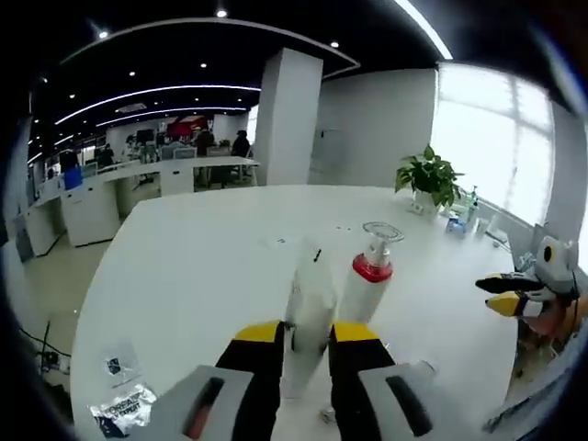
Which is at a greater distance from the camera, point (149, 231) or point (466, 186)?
Point (466, 186)
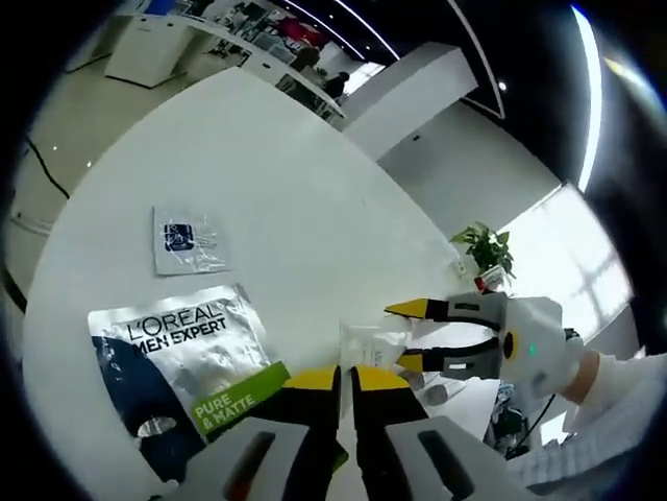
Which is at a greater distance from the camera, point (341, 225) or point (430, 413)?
Point (341, 225)
